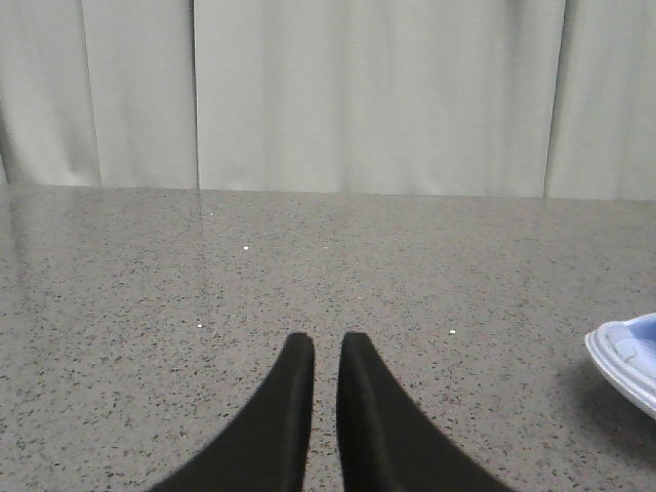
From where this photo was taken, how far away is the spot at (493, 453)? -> About 23.4 cm
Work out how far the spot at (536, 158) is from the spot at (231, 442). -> About 63.6 cm
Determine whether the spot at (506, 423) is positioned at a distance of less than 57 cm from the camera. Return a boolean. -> True
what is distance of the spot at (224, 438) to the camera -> About 7.3 cm
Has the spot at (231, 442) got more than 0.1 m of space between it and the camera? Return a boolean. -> False
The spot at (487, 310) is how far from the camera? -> About 36.2 cm
